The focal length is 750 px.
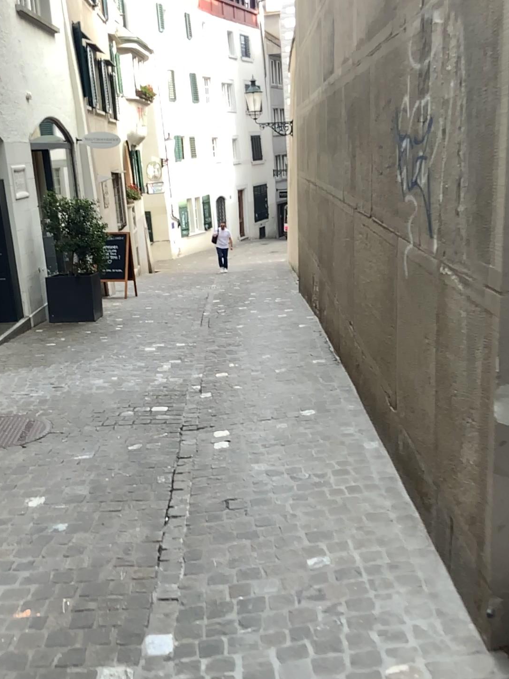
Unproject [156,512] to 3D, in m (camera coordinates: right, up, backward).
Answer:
(-0.47, -0.82, -3.55)

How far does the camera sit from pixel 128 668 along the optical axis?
7.89 feet

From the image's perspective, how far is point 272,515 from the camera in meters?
3.43

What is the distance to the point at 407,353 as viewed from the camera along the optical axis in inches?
132

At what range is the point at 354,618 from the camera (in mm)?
2561

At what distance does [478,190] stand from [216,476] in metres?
2.24

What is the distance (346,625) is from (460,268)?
1246 mm

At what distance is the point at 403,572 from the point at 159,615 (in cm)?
92

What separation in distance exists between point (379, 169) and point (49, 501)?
7.82 feet

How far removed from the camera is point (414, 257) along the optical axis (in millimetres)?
3162

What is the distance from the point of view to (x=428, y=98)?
9.13 feet

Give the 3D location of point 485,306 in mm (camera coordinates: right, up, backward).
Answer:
(685, 96, -2235)

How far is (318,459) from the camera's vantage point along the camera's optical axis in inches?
159

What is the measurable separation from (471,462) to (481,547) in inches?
10.1

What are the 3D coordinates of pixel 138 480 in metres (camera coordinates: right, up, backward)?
(-0.61, -0.74, -3.94)

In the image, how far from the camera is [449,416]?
2.65 meters

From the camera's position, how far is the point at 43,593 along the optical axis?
2869 mm
